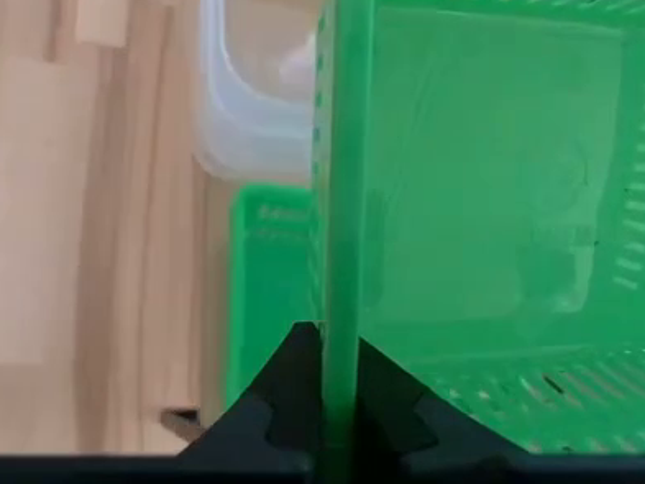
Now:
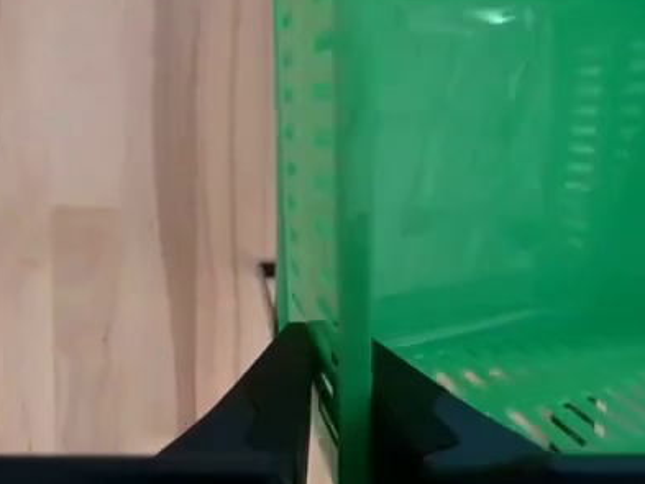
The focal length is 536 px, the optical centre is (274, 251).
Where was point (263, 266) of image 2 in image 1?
[170, 412]
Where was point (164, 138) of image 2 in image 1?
[85, 303]
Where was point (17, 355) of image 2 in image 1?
out of view
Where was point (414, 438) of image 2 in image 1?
on the gripper
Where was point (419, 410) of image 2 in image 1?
on the gripper
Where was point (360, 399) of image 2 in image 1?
on the gripper
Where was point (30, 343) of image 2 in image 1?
out of view
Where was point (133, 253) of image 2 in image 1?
[48, 404]
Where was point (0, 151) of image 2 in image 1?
out of view
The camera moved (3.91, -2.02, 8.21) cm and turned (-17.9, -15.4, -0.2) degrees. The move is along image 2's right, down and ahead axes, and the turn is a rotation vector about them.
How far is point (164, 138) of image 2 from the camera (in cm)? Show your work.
Same point in image 1: (85, 303)
Lens distortion: small
Corrected for the turn = (85, 303) rotated by (17.9, 15.4, 0.2) degrees = (235, 134)
Parallax in x = 235 - 164 = 71 px
Pixels from centre = 235 - 274 = -39 px
Depth = (focal length · move right - pixels from centre · move ahead) / parallax = (536 · 3.91 - (-39) · 8.21) / 71 = (2095.76 - (-320.19)) / 71 = 2415.95 / 71 = 34.0 cm
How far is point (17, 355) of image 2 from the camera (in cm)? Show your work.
Same point in image 1: out of view, so can't triangulate
Depth by eye ≈ 35.0 cm
